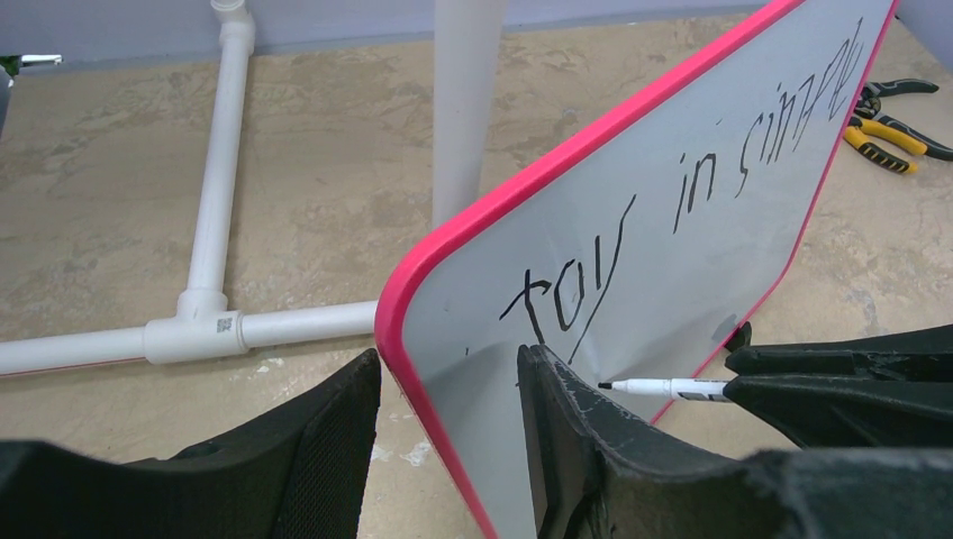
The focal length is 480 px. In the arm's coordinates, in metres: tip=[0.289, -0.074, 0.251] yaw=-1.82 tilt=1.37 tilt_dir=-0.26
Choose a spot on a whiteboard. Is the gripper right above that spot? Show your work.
Whiteboard: at (617, 257)
Spot straight below the gripper: (457, 353)
Gap right in the image ≈ 0.061 m
Gap up in the image ≈ 0.047 m
Image right, in the arm's axes = (cos(yaw), sin(yaw)) = (cos(-1.82), sin(-1.82)) = (-0.247, -0.969)
Image up, in the arm's axes = (-sin(yaw), cos(yaw)) = (0.969, -0.247)
Move = gap right · image right + gap up · image up = 0.061 · (-0.247, -0.969) + 0.047 · (0.969, -0.247) = (0.030, -0.071) m
New position = tip + move = (0.289, -0.074) + (0.030, -0.071) = (0.319, -0.145) m
Distance to move = √(0.030² + (-0.071)²) = 0.077 m
Lined up (within 0.02 m)? 0.077 ≥ 0.02, so no
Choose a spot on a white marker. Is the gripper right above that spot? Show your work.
White marker: at (713, 386)
Spot straight below the gripper: (457, 353)
Gap right in the image ≈ 0.115 m
Gap up in the image ≈ 0.012 m, after correcting for the viewing angle (in raw pixels, the point is below the landing spot)
Image right, in the arm's axes = (cos(yaw), sin(yaw)) = (cos(-1.82), sin(-1.82)) = (-0.247, -0.969)
Image up, in the arm's axes = (-sin(yaw), cos(yaw)) = (0.969, -0.247)
Move = gap right · image right + gap up · image up = 0.115 · (-0.247, -0.969) + 0.012 · (0.969, -0.247) = (-0.017, -0.114) m
New position = tip + move = (0.289, -0.074) + (-0.017, -0.114) = (0.272, -0.188) m
Distance to move = √((-0.017)² + (-0.114)²) = 0.115 m
Lined up (within 0.02 m)? 0.115 ≥ 0.02, so no
